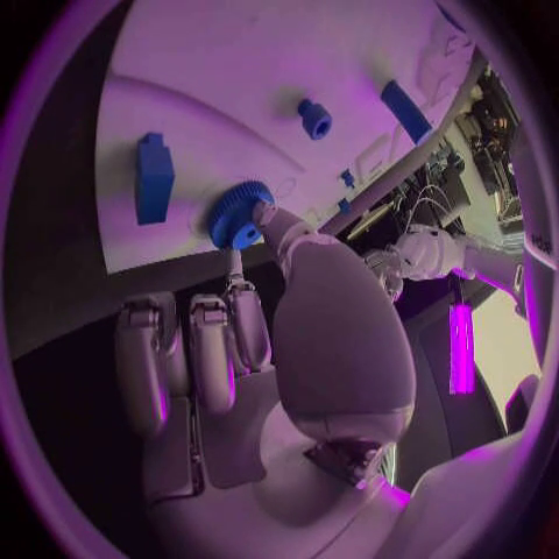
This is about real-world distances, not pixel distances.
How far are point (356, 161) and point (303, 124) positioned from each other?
14.5cm

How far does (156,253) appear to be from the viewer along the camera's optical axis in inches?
4.39

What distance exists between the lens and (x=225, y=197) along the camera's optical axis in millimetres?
107

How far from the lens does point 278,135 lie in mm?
82

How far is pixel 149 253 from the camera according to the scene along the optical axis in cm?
10.5

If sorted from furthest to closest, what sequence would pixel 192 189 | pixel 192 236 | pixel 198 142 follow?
pixel 192 236
pixel 192 189
pixel 198 142

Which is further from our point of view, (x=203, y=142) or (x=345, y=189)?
(x=345, y=189)

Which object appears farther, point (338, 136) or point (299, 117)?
point (338, 136)

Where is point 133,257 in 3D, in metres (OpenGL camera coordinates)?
(-0.112, 0.014, -0.095)

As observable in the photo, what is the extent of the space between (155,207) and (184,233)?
0.075 meters

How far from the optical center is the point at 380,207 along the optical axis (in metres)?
1.303

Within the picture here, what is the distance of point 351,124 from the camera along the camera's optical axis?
9.6 cm

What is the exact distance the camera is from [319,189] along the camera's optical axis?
0.190 metres

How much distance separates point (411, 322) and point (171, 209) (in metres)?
3.007

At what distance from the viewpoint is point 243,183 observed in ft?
0.352

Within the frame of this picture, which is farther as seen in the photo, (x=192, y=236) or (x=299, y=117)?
(x=192, y=236)

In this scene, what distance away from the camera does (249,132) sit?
71 millimetres

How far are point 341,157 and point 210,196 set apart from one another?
14.0cm

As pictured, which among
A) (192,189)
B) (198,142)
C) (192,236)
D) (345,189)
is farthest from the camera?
(345,189)

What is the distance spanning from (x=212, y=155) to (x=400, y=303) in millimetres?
3003

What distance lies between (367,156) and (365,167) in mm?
23

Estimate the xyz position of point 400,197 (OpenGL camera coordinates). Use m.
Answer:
(1.078, 0.570, -1.033)

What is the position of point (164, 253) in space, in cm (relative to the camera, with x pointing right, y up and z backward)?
(-9.8, 1.9, -12.0)
